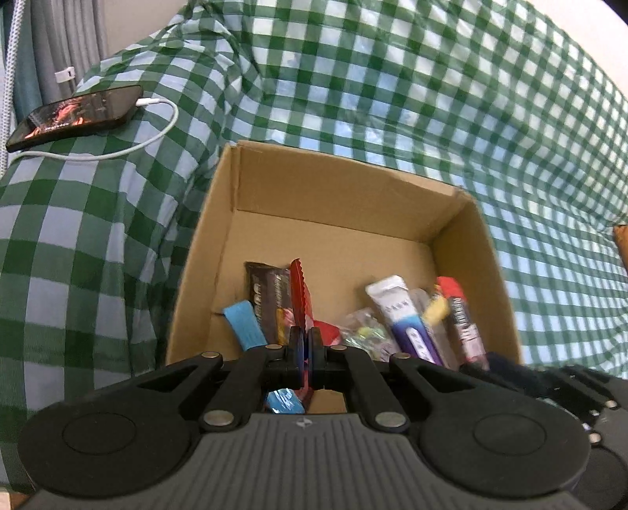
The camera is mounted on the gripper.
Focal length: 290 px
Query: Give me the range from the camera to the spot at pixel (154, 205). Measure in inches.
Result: ~9.7 inches
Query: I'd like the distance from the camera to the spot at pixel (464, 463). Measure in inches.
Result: ~1.6 inches
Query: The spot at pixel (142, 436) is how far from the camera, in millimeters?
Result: ~46 millimeters
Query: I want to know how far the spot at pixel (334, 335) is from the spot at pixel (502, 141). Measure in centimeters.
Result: ~57.5 centimeters
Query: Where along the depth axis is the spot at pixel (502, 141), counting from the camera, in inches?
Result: ~19.7 inches
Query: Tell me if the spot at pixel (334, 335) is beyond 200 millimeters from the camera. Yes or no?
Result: yes
